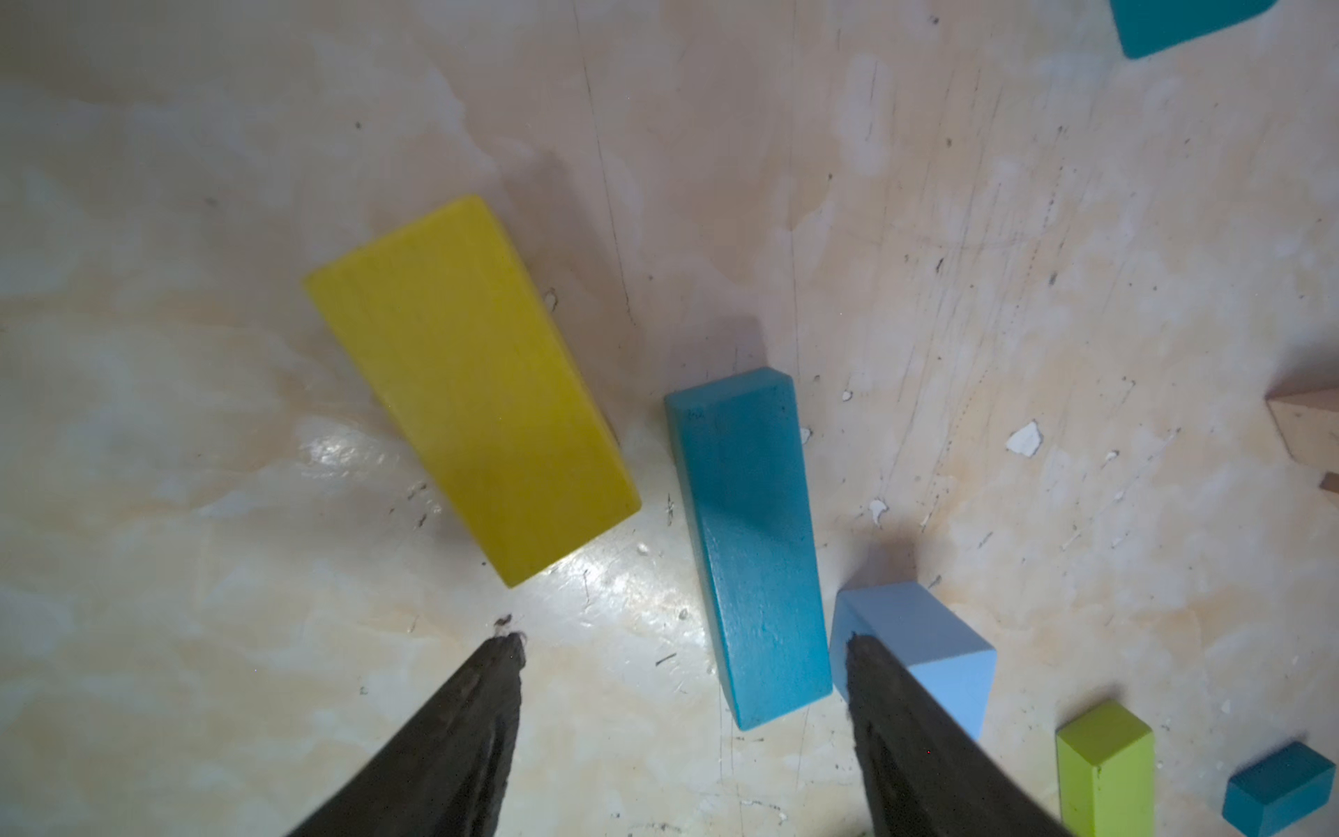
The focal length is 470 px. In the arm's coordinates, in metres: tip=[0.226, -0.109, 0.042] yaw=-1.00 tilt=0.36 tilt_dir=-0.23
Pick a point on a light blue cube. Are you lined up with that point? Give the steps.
Light blue cube: at (934, 653)
Spot straight below the gripper: (642, 574)
Offset right in the picture ~ 0.072 m
Offset up in the picture ~ -0.017 m
Picture right, in the arm's axes = (cos(yaw), sin(yaw)) = (cos(-1.00), sin(-1.00)) = (0.540, -0.841)
Picture up, in the arm's axes = (-sin(yaw), cos(yaw)) = (0.841, 0.540)
Move = offset right * picture right + offset up * picture up = 0.072 * (0.540, -0.841) + (-0.017) * (0.841, 0.540) = (0.025, -0.070) m
Target = tip + move = (0.226, -0.109) + (0.025, -0.070) = (0.251, -0.179) m
Length of the move = sqrt(0.025**2 + (-0.070)**2) = 0.074 m
Lined up (within 0.02 m)? 0.074 >= 0.02, so no
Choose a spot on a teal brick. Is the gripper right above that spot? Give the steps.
Teal brick: at (752, 552)
Spot straight below the gripper: (642, 574)
Offset right in the picture ~ 0.025 m
Offset up in the picture ~ 0.011 m
Picture right, in the arm's axes = (cos(yaw), sin(yaw)) = (cos(-1.00), sin(-1.00)) = (0.540, -0.841)
Picture up, in the arm's axes = (-sin(yaw), cos(yaw)) = (0.841, 0.540)
Move = offset right * picture right + offset up * picture up = 0.025 * (0.540, -0.841) + 0.011 * (0.841, 0.540) = (0.023, -0.015) m
Target = tip + move = (0.226, -0.109) + (0.023, -0.015) = (0.249, -0.124) m
Length of the move = sqrt(0.023**2 + (-0.015)**2) = 0.027 m
Lined up (within 0.02 m)? 0.027 >= 0.02, so no
